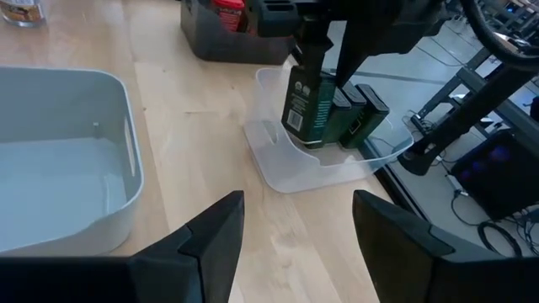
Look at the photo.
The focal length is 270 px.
Which way does the pale bin located at 59,169 travel if it's shoved inward, toward the photo's middle, right or left? Answer in JSON. -> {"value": "right"}
Suppose the photo fades out column by column, beginning on the right. Is the pale bin located at 59,169 gone before the middle of the picture? Answer in JSON. -> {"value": "no"}
